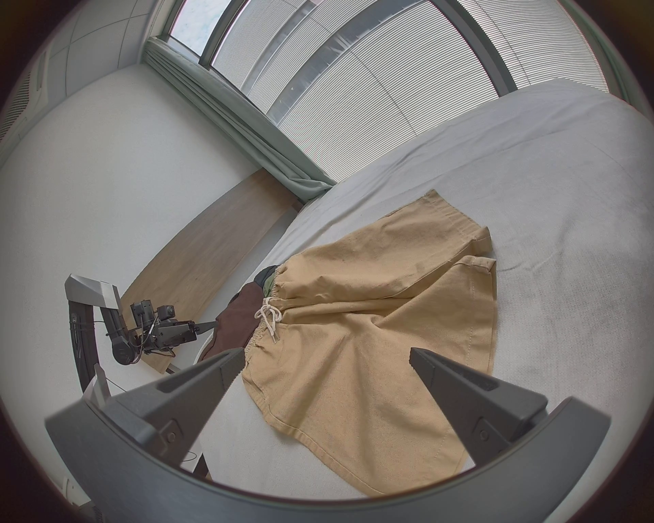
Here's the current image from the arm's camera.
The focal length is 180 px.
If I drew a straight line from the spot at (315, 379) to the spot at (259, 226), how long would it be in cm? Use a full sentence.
Between the spot at (315, 379) and the spot at (259, 226), the distance is 111.0 centimetres.
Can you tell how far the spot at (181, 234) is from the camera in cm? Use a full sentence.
The distance from the camera to the spot at (181, 234) is 81.8 centimetres.
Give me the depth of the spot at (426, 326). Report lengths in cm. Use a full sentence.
The spot at (426, 326) appears at a camera distance of 15.9 centimetres.
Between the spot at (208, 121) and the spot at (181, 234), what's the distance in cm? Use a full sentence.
The direct distance between the spot at (208, 121) and the spot at (181, 234) works out to 101.2 centimetres.
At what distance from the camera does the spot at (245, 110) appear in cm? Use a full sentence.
By my estimate, the spot at (245, 110) is 91.3 centimetres from the camera.
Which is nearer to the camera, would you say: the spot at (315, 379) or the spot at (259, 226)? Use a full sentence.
Depth-wise, of the spot at (315, 379) and the spot at (259, 226), the nearer is the spot at (315, 379).
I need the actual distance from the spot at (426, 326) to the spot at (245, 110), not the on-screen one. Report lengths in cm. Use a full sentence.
The estimated distance from the spot at (245, 110) to the spot at (426, 326) is 148.9 centimetres.
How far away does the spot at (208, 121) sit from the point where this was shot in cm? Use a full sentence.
Looking through the camera, the spot at (208, 121) is about 102.5 centimetres away.
